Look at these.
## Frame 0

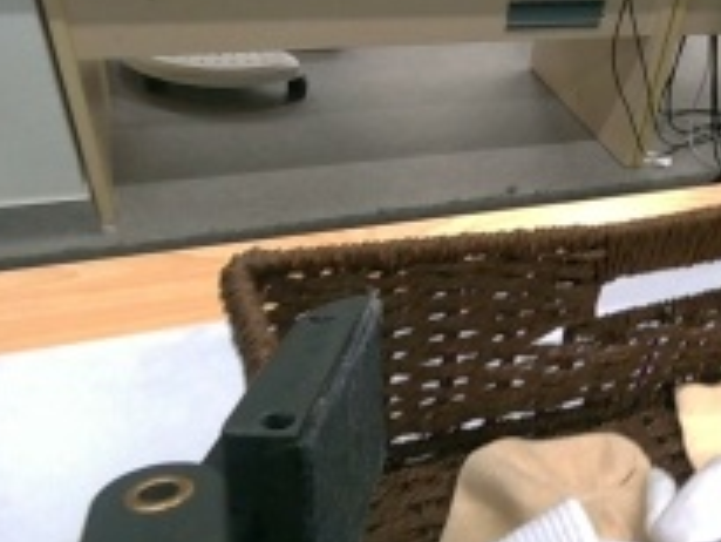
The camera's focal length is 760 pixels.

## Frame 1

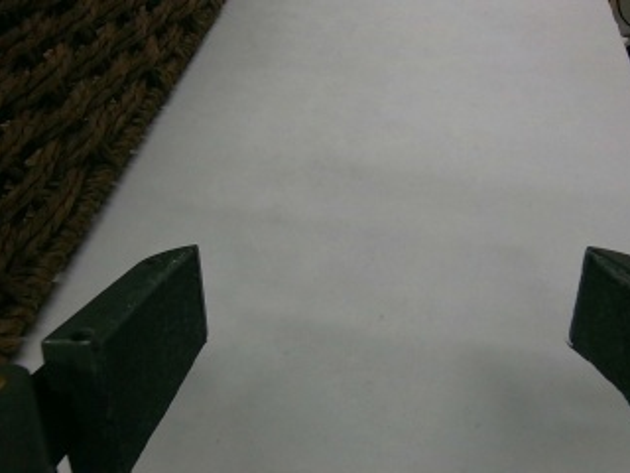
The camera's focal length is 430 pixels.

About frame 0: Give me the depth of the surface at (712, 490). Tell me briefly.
Roughly 26 centimeters from the viewpoint.

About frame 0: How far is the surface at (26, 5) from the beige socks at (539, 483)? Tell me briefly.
123 centimeters or so.

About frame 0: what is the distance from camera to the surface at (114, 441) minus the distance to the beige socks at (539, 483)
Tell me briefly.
Looks like 6 centimeters.

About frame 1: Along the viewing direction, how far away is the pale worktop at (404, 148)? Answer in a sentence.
The pale worktop at (404, 148) sits about 15 centimeters away.

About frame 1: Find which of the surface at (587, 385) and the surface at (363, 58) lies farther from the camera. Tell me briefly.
Looks like the surface at (363, 58).

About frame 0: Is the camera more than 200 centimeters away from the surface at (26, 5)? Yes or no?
No.

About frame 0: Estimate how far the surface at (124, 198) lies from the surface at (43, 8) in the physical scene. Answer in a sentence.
The distance is about 42 centimeters.

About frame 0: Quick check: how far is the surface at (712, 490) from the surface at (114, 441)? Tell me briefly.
25 centimeters

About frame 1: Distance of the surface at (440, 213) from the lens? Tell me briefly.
Estimated at 14 centimeters.

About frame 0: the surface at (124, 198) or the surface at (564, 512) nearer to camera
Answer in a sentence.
The closer one is the surface at (564, 512).

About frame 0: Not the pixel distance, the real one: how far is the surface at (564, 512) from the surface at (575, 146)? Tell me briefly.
About 170 centimeters, straight-line.

